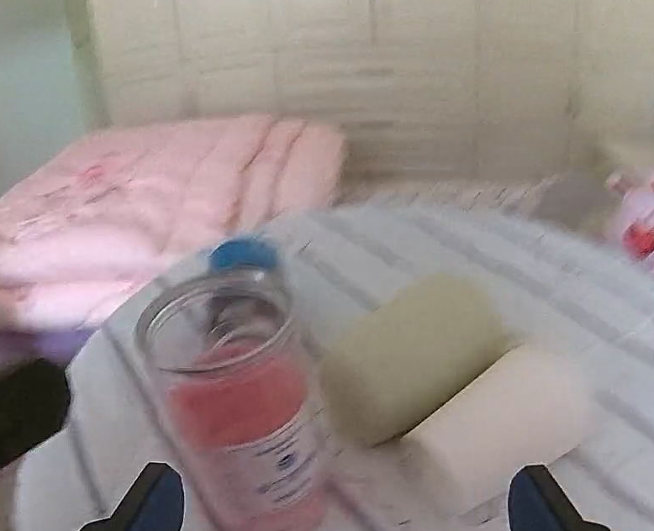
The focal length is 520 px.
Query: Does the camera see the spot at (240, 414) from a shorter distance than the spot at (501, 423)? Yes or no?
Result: Yes
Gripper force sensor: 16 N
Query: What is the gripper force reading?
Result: The gripper force reading is 16 N.
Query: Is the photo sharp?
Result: The photo is blurry and looks soft throughout.
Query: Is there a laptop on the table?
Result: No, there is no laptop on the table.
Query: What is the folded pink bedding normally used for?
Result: It is normally used to keep someone warm and comfortable in bed.
